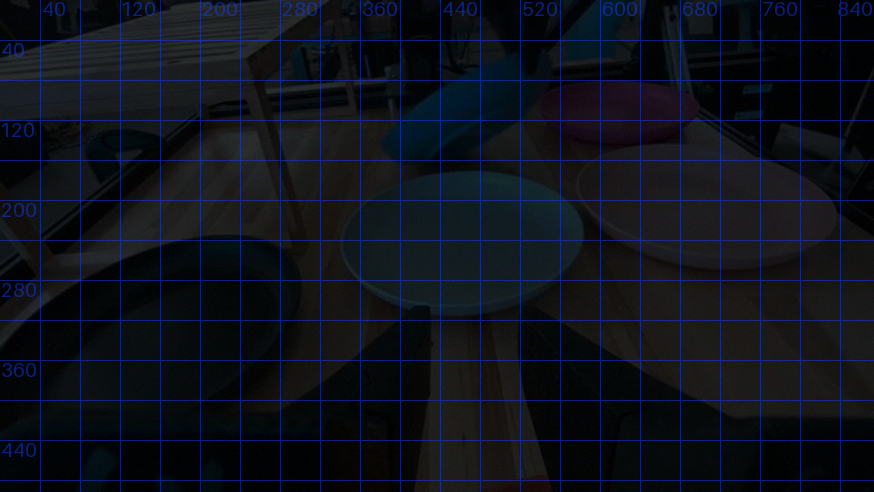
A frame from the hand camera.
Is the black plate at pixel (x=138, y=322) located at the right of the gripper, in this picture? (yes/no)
no
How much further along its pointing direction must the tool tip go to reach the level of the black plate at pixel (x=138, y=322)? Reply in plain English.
About 0.197 meters, forward only.
